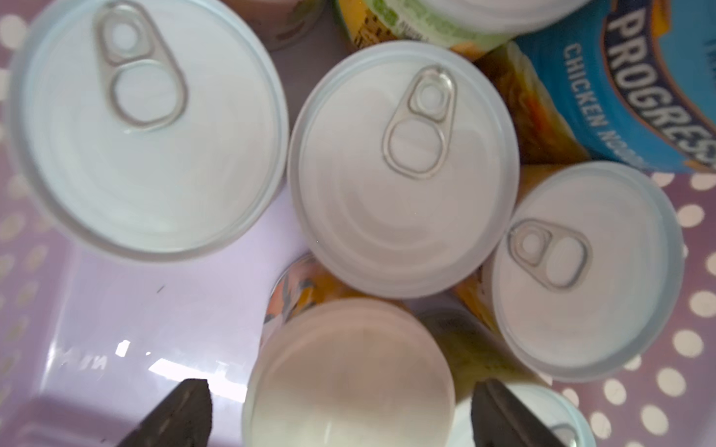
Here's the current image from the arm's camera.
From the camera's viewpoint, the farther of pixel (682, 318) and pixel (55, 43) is pixel (682, 318).
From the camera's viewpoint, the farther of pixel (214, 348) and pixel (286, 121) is pixel (214, 348).
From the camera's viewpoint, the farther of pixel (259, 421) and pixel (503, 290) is pixel (503, 290).
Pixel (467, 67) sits 10.0 cm from the camera.
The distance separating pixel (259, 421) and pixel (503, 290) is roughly 8.9 cm.
